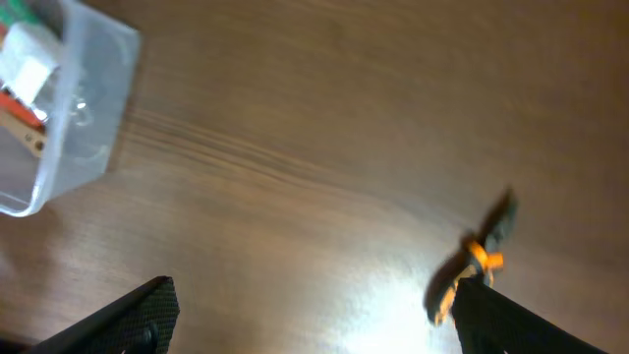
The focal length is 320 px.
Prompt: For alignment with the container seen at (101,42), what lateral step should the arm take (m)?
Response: 0.178 metres to the left

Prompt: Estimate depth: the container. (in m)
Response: ~0.265 metres

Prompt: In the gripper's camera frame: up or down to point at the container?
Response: up

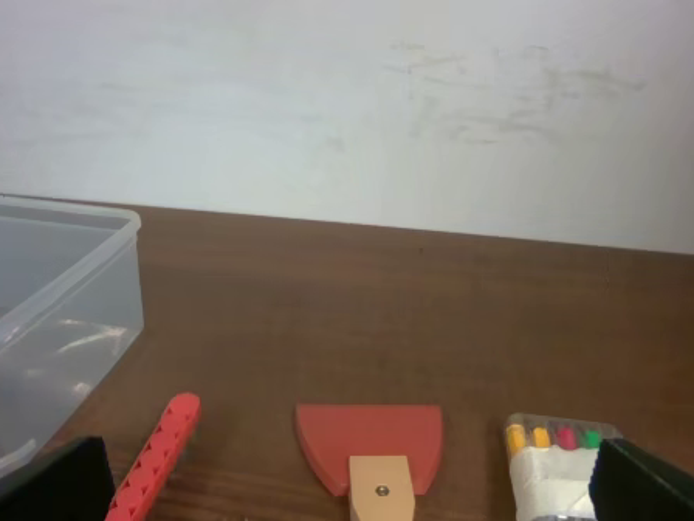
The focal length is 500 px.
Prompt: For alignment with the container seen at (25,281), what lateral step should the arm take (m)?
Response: 0.254 metres to the left

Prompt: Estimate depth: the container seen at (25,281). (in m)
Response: ~0.393 metres

